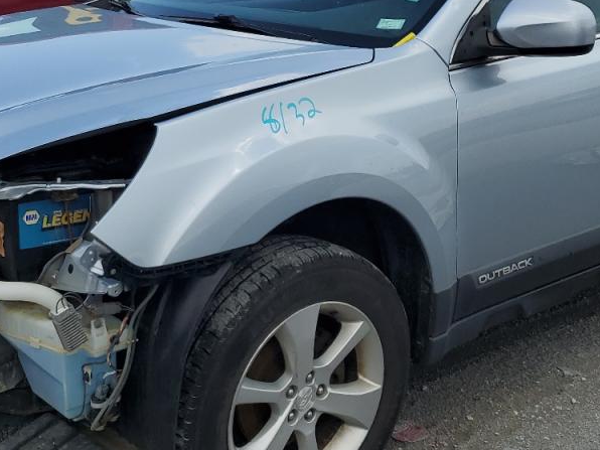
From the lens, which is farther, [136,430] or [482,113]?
[482,113]

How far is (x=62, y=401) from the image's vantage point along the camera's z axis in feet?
7.90

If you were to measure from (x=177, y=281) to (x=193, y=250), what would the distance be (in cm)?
13

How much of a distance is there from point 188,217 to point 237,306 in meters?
0.25

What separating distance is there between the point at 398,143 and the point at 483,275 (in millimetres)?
609

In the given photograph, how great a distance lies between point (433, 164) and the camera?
2.88 meters

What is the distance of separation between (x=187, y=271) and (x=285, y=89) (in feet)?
1.84

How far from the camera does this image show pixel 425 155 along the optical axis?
9.37ft

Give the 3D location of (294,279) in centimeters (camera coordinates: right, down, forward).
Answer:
(-1, 13, 255)

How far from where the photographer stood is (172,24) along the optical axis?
10.8 feet

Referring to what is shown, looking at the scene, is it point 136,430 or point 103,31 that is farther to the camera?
point 103,31

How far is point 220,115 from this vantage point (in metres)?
2.48

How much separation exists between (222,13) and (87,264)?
1.36 metres

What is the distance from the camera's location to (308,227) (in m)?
2.88

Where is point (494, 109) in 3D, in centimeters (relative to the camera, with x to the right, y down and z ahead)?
(57, -34, 303)

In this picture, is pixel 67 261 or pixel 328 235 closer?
pixel 67 261

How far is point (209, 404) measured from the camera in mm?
2466

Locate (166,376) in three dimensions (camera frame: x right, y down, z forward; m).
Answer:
(-0.31, 0.35, 2.41)

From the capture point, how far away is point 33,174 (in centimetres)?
242

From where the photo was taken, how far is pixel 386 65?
2.82 meters

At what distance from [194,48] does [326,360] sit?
94 cm
